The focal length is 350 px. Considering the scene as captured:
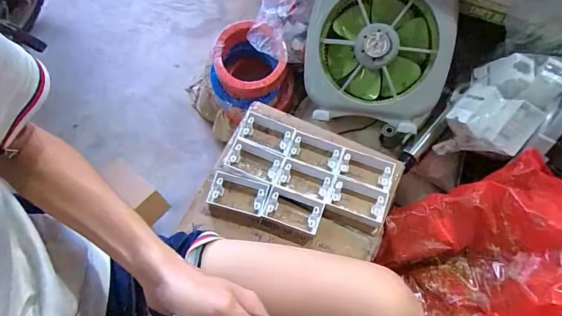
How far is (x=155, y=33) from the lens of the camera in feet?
4.690

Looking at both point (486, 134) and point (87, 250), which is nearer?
point (87, 250)

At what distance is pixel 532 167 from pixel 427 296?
365mm

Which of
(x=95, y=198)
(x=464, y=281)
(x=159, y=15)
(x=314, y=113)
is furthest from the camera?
(x=159, y=15)

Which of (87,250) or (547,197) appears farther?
(547,197)

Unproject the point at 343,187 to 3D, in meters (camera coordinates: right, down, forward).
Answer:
(0.144, 0.069, 0.820)

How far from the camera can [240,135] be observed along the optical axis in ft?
2.760

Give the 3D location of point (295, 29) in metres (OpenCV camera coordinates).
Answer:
(0.040, -0.360, 0.992)

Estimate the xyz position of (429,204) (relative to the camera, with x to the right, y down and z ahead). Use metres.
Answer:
(0.354, 0.111, 0.840)

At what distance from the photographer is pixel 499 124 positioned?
826 millimetres

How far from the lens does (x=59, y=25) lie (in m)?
1.483

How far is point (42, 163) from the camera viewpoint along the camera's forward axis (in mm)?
373

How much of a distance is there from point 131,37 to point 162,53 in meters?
0.174

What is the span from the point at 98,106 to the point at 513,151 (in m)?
1.311

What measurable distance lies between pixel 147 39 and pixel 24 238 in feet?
4.024

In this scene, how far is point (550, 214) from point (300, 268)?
22.70 inches

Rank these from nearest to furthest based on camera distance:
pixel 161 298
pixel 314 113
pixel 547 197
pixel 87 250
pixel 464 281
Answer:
pixel 161 298 < pixel 87 250 < pixel 547 197 < pixel 464 281 < pixel 314 113

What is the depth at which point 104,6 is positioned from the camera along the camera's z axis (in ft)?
4.779

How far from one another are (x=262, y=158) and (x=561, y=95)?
70.8 centimetres

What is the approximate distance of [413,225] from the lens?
2.669 feet

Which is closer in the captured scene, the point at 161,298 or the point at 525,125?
the point at 161,298

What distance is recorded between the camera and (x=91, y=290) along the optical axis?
0.425m

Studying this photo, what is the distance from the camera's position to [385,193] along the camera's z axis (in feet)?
2.563
